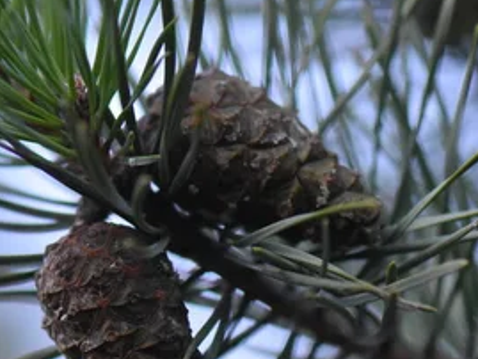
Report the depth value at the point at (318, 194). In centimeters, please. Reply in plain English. Measured from the camera, the point at (318, 194) is 27.4 centimeters away.
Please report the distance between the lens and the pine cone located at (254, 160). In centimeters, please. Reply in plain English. The camera depth at the pine cone located at (254, 160) is 27.3 centimeters.
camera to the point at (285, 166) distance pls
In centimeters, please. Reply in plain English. The camera depth at the point at (285, 166) is 27.4 centimeters.
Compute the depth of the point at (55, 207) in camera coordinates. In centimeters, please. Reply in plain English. The camera sees the point at (55, 207) at a depth of 30.7 centimeters.
